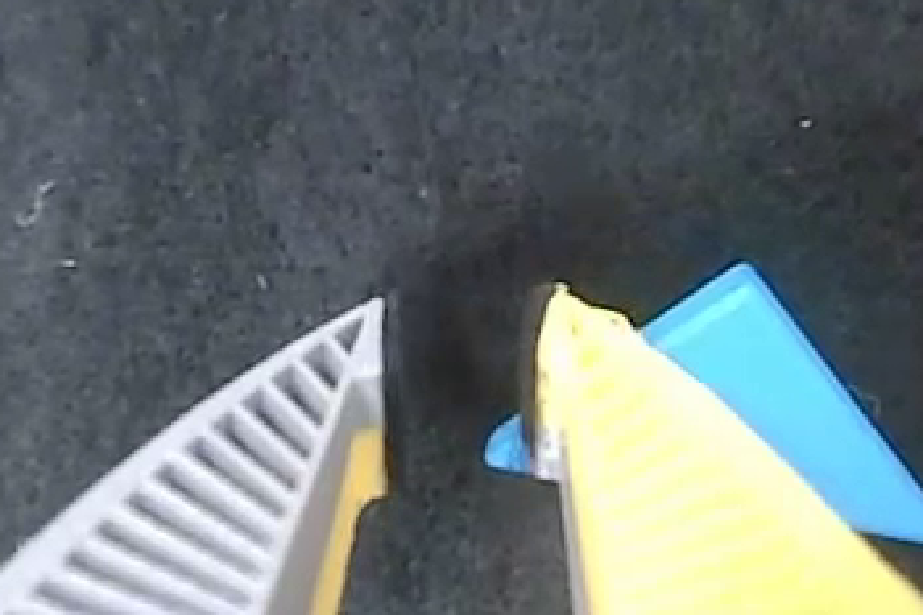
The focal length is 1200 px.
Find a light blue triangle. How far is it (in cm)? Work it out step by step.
Pixel: (779, 394)
Edge pixels: (693, 293), (878, 534)
Span in pixels = √((878 − 693)² + (534 − 293)²) = 304 px
Actual span ≈ 3.2 cm
Depth = focal length × actual span ÷ span in pixels = 1200 × 3.2 ÷ 304 = 12.6 cm
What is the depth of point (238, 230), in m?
0.130
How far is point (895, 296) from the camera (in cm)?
12.9
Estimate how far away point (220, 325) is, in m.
0.132
